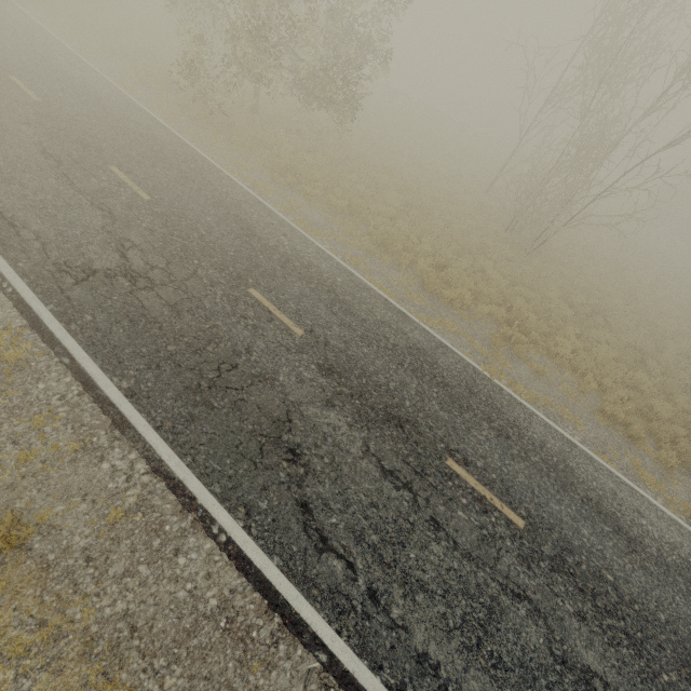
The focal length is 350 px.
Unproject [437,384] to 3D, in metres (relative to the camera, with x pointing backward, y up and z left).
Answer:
(-8.43, -0.96, -2.25)

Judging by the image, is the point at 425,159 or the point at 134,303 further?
the point at 425,159

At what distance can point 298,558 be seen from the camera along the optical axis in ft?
16.2

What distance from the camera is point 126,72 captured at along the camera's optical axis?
1573 cm

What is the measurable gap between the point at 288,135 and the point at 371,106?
58.3ft

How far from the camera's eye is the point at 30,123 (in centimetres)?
979

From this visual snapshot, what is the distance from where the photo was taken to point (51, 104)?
1092 centimetres

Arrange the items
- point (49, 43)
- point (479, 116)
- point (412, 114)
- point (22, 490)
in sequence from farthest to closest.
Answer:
point (479, 116), point (412, 114), point (49, 43), point (22, 490)

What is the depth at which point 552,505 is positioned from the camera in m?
7.11

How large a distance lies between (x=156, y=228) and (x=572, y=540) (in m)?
11.5

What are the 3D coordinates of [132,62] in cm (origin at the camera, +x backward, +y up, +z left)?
(-1702, 1396, 1050)

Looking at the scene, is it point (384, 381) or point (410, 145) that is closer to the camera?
point (384, 381)

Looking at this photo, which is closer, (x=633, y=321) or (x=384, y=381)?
(x=384, y=381)

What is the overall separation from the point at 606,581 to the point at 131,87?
2193 centimetres

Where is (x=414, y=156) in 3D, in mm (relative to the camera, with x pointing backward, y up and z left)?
(-23844, 13077, -4731)

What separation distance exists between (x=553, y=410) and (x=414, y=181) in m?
14.9

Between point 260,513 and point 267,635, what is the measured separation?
1.43 metres

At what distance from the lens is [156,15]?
82.8 ft

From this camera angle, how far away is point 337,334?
8.34m

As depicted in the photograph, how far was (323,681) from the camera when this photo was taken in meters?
4.26

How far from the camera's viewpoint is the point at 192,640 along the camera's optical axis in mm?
4125

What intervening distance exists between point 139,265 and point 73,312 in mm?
1786

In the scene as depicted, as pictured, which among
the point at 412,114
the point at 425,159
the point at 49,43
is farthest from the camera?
the point at 412,114
